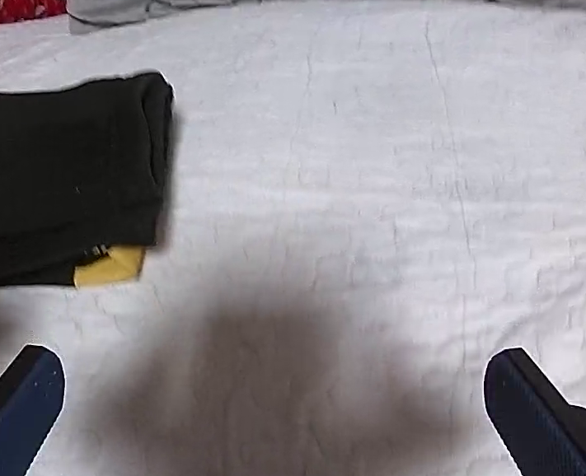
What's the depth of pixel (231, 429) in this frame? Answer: 21.0 cm
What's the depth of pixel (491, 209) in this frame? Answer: 26.6 cm
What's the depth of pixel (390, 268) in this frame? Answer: 25.1 cm
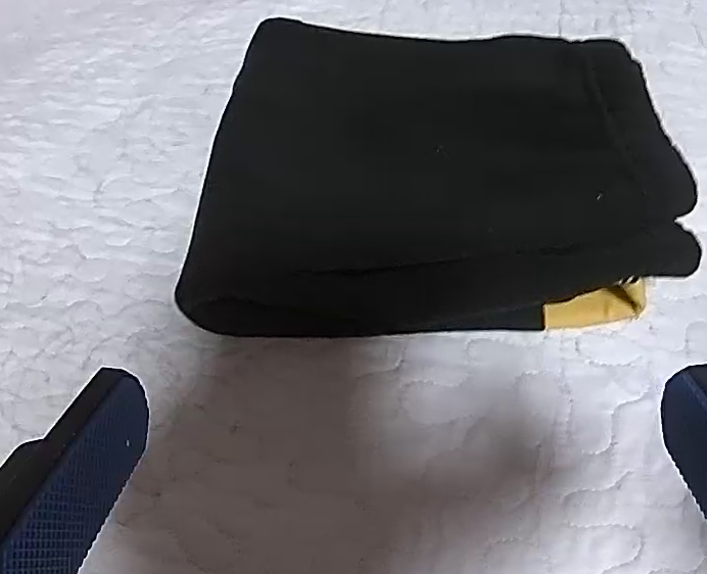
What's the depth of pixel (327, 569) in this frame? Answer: 19.9 cm
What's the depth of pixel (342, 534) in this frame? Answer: 20.6 cm
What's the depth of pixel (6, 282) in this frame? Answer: 28.3 cm
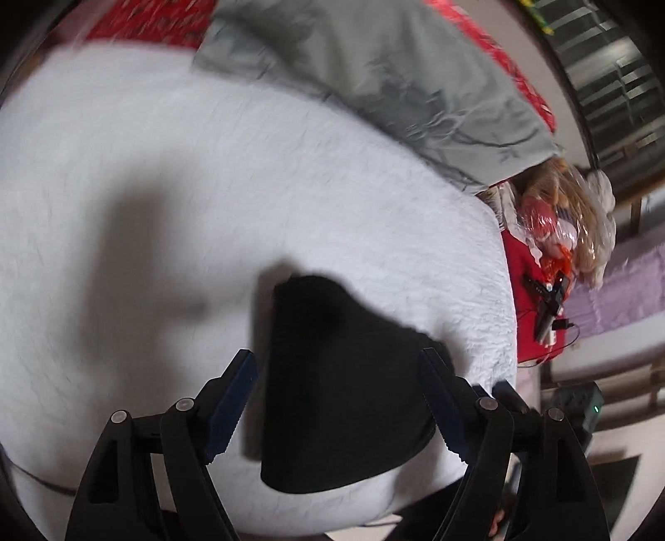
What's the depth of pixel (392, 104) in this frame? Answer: 26.6 cm
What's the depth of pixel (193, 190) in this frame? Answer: 15.5 cm
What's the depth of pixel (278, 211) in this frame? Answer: 19.0 cm
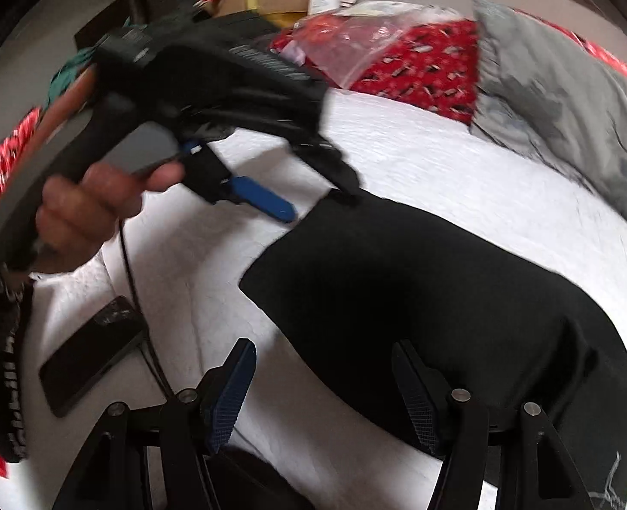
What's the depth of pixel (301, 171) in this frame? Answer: 29.3 cm
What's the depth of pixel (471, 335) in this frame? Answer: 13.9 cm
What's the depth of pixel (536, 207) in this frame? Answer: 22.2 cm
